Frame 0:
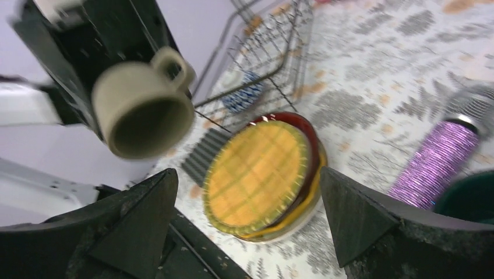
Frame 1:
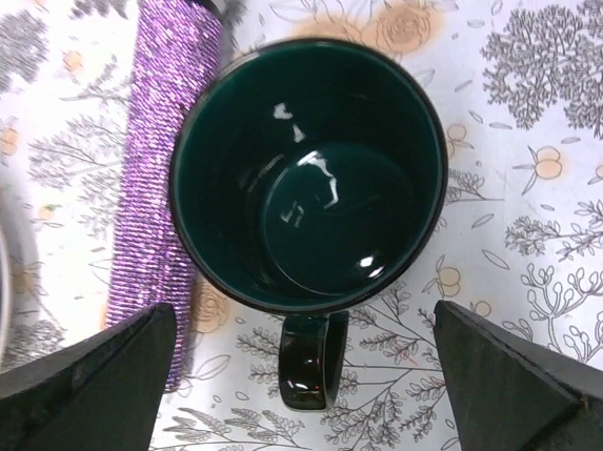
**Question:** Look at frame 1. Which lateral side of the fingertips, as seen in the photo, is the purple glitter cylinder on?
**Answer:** left

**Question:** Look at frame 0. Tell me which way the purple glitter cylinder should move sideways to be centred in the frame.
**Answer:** left

